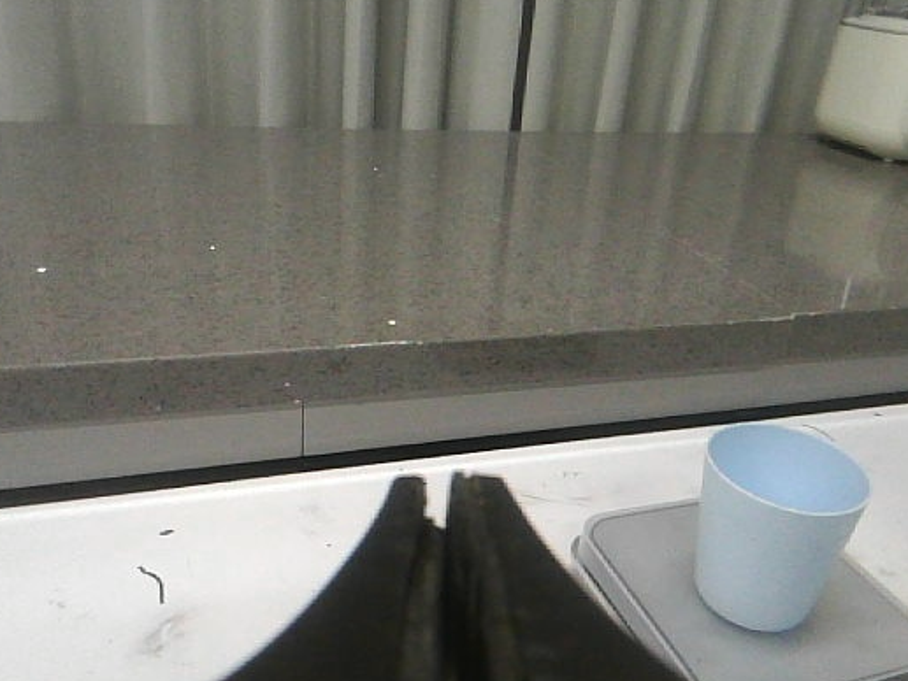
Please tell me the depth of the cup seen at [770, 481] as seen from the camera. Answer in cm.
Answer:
44.0 cm
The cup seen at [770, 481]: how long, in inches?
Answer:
4.0 in
